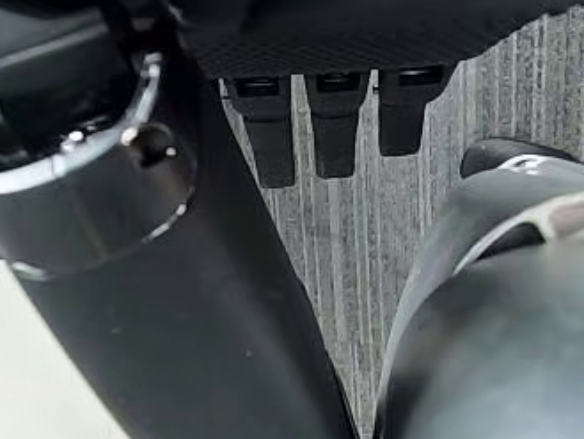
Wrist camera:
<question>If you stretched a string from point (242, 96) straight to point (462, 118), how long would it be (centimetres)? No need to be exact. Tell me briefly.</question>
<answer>Straight-line distance, point (242, 96) to point (462, 118): 52 cm.</answer>
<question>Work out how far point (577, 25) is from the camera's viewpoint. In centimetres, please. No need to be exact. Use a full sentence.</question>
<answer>From where the picture was taken, point (577, 25) is about 53 cm away.</answer>
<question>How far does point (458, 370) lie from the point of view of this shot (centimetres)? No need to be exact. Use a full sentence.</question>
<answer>Measured from the camera, point (458, 370) is 11 cm away.</answer>
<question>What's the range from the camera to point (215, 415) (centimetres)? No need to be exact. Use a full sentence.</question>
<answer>The range from the camera to point (215, 415) is 9 cm.</answer>
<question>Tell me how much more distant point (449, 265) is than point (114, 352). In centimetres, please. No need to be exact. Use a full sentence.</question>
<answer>From the viewpoint, point (449, 265) is farther than point (114, 352) by approximately 9 cm.</answer>
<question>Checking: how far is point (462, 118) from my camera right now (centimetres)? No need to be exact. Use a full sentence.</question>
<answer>The scene depth at point (462, 118) is 59 cm.</answer>
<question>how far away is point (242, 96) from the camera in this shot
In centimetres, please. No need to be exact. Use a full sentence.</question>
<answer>From the lens, point (242, 96) is about 12 cm away.</answer>
